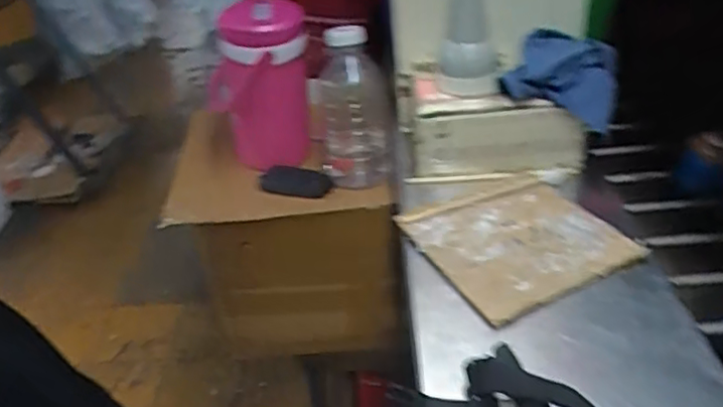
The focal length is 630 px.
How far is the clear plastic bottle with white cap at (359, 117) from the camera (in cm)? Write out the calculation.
Opposite edges: (350, 25), (358, 188)
Physical size ≈ 22.3 cm
Size in pixels = √((358 − 350)² + (188 − 25)²) = 163 px
Distance = focal length × physical size ÷ size in pixels = 630 × 22.3 ÷ 163 = 86.2 cm
